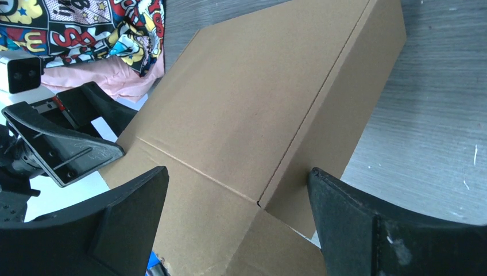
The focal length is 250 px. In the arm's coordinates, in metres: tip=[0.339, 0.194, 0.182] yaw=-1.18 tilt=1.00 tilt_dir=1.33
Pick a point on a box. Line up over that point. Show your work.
Box: at (254, 114)
Spot straight below the gripper: (235, 171)
Offset right in the picture ≈ -0.011 m, after correcting for the viewing angle (in raw pixels, the point is right of the landing spot)
Offset up in the picture ≈ 0.029 m
Picture right, in the arm's axes = (cos(yaw), sin(yaw)) = (cos(-1.18), sin(-1.18)) = (0.381, -0.925)
Picture up, in the arm's axes = (-sin(yaw), cos(yaw)) = (0.925, 0.381)
Move = offset right · picture right + offset up · picture up = -0.011 · (0.381, -0.925) + 0.029 · (0.925, 0.381) = (0.023, 0.021) m
Goal = tip + move = (0.339, 0.194) + (0.023, 0.021) = (0.362, 0.215) m
Length of the move = √(0.023² + 0.021²) = 0.031 m
Lined up to begin with (within 0.02 m)? 0.031 ≥ 0.02, so no
